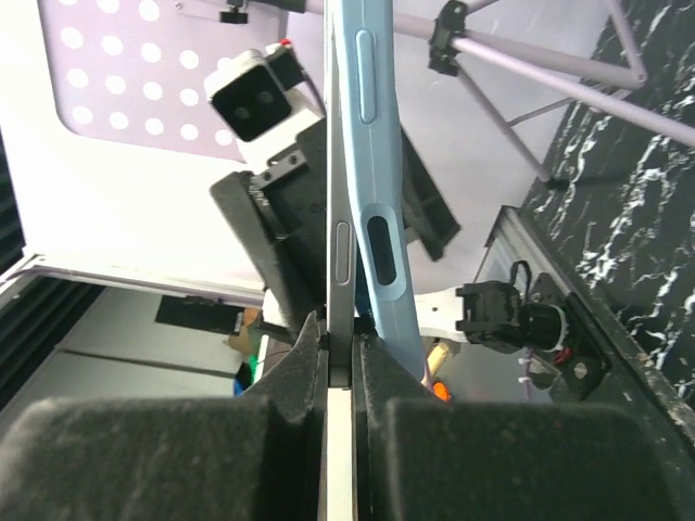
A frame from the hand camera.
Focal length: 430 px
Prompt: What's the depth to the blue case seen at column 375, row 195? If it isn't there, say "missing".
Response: 10.8 cm.

